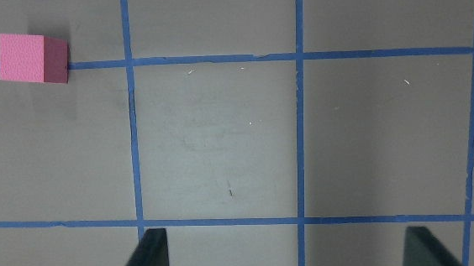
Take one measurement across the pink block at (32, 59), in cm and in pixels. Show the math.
Actual span ~ 5.8 cm
Opposite edges: (32, 82), (33, 35)
Span in pixels = sqrt((33 - 32)**2 + (82 - 35)**2) = 47 px
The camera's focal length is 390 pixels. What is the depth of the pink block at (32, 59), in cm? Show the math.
Depth = focal length * actual span / span in pixels = 390 * 5.8 / 47 = 48.1 cm
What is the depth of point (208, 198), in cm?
57.9
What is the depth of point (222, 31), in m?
0.54
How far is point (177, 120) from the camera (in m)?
0.56
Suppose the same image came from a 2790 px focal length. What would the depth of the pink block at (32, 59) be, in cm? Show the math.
Depth = focal length * actual span / span in pixels = 2790 * 5.8 / 47 = 344.3 cm
